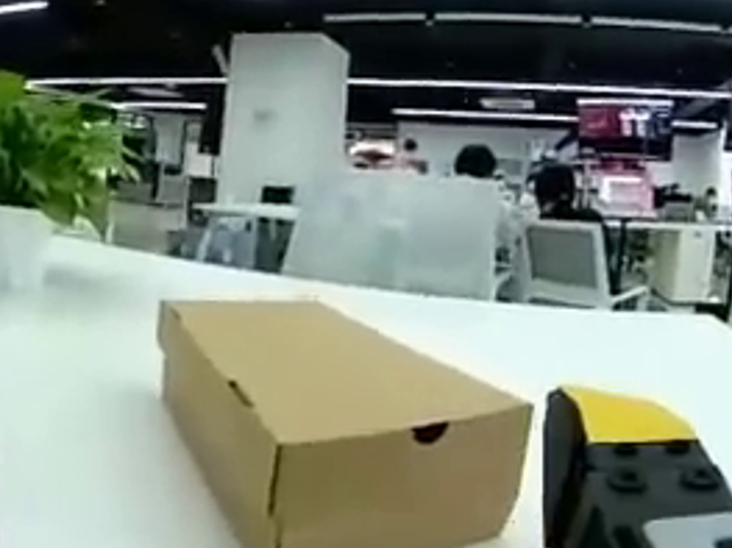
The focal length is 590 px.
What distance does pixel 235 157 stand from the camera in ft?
17.036

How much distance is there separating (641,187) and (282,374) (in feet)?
11.542

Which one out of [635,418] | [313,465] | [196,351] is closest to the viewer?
[635,418]

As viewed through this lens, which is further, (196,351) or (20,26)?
(20,26)

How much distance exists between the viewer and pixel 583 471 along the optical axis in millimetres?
91

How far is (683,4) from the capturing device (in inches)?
162.66

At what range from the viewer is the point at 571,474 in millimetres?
96

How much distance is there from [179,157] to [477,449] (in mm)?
5232

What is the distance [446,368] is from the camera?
1.309 feet

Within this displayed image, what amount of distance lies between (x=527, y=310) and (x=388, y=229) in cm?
36.2

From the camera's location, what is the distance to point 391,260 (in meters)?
1.258

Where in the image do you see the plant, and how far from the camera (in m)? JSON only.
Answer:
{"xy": [12, 171], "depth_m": 0.713}

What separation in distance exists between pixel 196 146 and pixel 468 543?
17.194ft

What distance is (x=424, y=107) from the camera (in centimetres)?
542.1

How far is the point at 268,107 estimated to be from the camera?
17.061 feet

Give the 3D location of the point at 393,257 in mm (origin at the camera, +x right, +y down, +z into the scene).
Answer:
(59, -35, 1258)

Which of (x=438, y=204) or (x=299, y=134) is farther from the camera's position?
(x=299, y=134)

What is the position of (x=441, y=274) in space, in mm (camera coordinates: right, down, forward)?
(157, 3, 1229)
